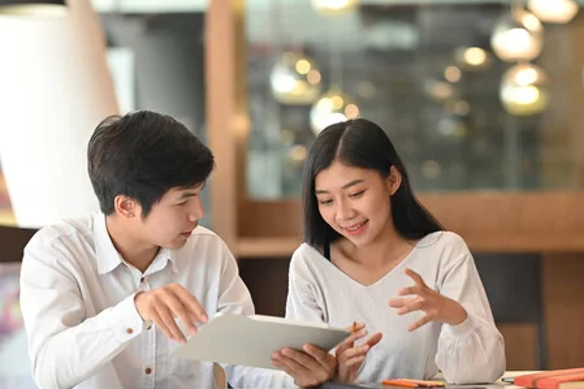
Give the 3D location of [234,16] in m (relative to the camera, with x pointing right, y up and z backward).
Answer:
(-0.23, 0.71, -4.84)

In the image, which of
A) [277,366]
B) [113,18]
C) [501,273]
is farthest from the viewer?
[113,18]

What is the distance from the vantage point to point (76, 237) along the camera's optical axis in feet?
7.02

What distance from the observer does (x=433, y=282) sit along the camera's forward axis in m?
2.37

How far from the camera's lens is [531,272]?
13.8 ft

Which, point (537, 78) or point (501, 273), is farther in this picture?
point (537, 78)

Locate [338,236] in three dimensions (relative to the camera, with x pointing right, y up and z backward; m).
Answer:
(0.10, -0.08, -2.47)

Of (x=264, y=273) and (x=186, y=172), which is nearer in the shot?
(x=186, y=172)

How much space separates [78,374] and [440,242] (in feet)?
2.67

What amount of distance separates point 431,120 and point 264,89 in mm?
1105

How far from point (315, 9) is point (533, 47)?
3.91ft

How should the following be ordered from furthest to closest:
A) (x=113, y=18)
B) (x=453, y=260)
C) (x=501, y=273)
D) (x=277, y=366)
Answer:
1. (x=113, y=18)
2. (x=501, y=273)
3. (x=453, y=260)
4. (x=277, y=366)

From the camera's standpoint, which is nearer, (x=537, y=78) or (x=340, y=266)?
(x=340, y=266)

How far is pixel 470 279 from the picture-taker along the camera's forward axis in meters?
2.33

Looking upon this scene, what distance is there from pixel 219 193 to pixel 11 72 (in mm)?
1035

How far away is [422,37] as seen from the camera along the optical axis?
270 inches

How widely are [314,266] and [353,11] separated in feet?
15.0

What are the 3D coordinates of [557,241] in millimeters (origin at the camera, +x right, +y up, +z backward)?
(989, -175, -4493)

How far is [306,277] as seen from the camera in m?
2.39

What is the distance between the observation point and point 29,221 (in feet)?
13.4

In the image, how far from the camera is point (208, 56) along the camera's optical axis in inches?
189

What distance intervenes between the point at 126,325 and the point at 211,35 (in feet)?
10.1

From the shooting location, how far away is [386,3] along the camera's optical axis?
669 centimetres
